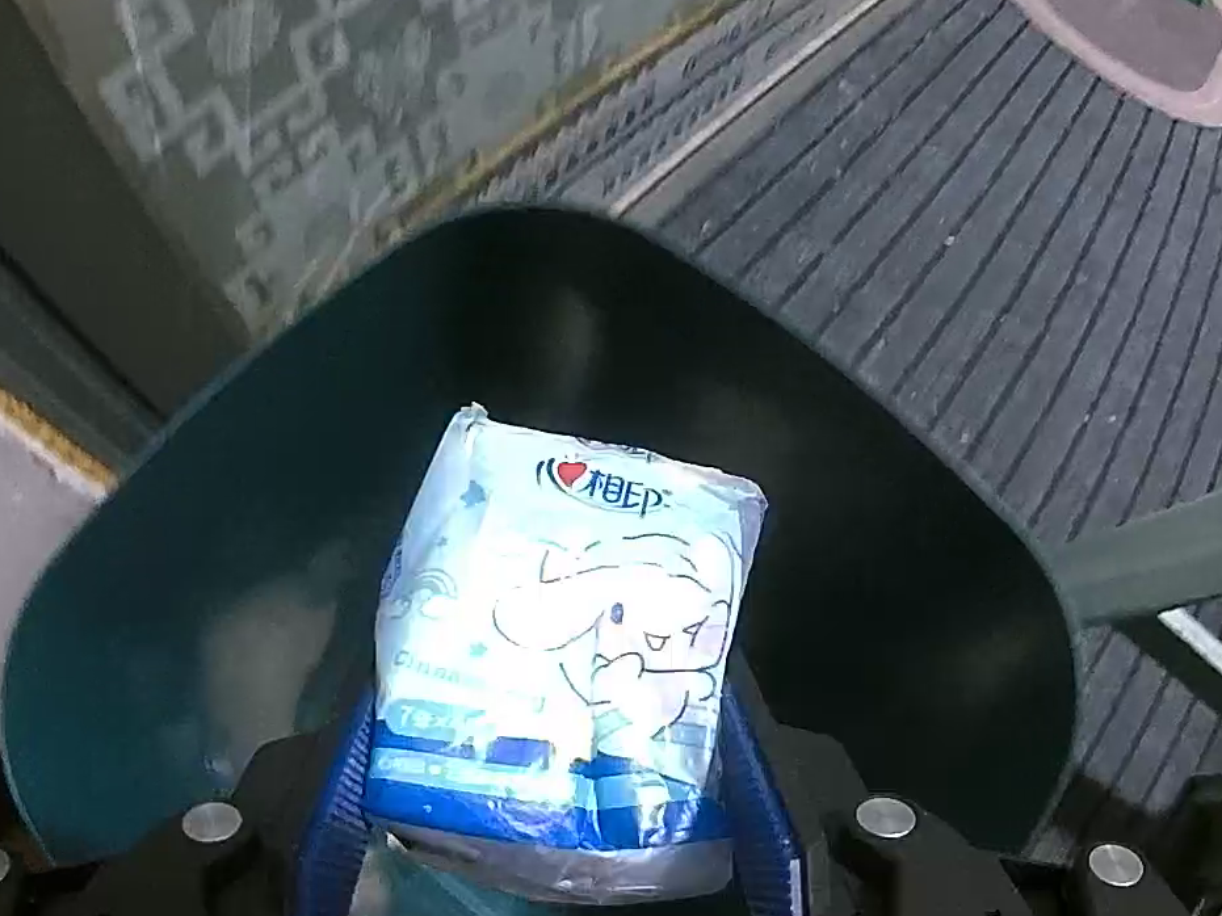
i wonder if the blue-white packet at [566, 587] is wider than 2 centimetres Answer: yep
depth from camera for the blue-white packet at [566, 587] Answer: 11.4 centimetres
